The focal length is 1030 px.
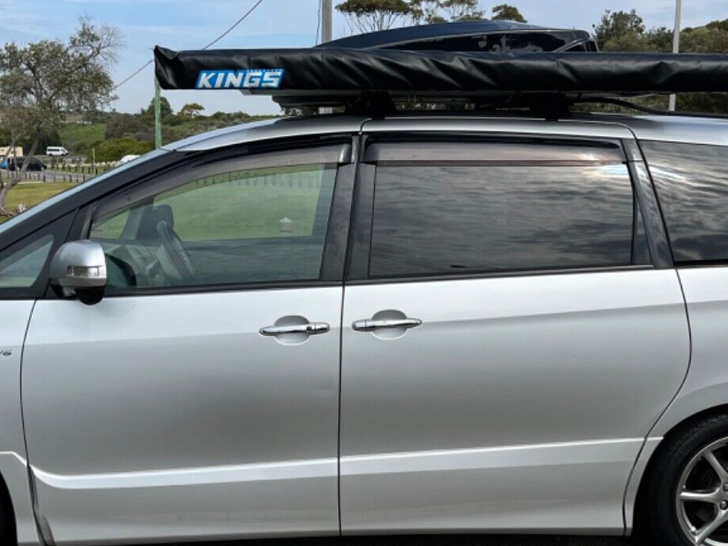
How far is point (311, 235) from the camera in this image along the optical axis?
3.77 meters

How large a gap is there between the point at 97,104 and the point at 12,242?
102 ft

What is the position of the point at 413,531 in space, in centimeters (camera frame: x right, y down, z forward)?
(18, 95, 373)

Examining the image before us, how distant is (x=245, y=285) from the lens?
12.0ft

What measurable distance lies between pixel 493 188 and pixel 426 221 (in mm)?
288

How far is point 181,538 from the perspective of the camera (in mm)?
3669

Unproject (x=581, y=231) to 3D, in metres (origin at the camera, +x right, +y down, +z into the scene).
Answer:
(0.80, -0.15, 3.79)

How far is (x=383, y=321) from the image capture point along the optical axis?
3.58 meters

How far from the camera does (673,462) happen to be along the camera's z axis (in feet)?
12.3

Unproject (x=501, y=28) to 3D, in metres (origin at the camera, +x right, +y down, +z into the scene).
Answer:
(0.60, -1.07, 4.54)

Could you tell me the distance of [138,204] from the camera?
3793 mm

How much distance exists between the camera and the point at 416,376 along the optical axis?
141 inches

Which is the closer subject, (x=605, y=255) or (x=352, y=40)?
(x=605, y=255)

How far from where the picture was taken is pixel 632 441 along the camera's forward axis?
3713 mm

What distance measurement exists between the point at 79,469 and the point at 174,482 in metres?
0.34

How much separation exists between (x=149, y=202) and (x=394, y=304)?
993 mm

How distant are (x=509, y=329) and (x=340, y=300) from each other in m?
0.61

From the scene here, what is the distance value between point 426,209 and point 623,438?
1101mm

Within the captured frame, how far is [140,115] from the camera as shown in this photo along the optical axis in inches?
2926
